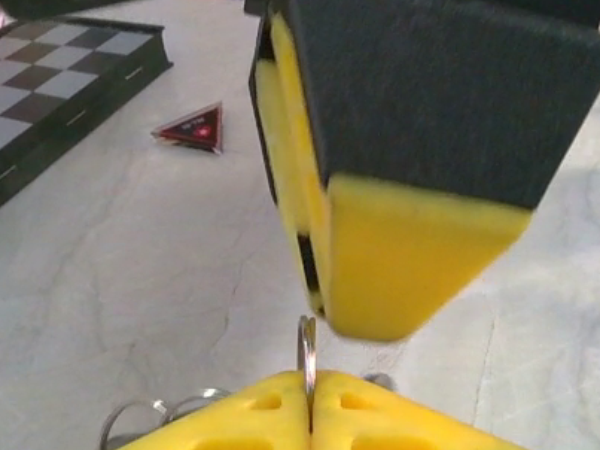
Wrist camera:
Taking the point at (508,37) as the reference, how far behind it is the small red triangle @ (192,128) in depth? Report lengths in centimeters. Roughly is fine.
=> 39 centimeters
is the point at (468,105) closer than 7 centimeters to the camera
Return a boolean.
=> false
depth from camera for the point at (429,413)
Report lengths in centimeters. Roughly is fine.
=> 8 centimeters
Which one is more distant from the lens: the point at (45,389) or the point at (186,200)?
=> the point at (186,200)
Compute the depth of the point at (423,178) in camera coordinates. Report lengths in centimeters. Roughly is fine.
=> 9 centimeters
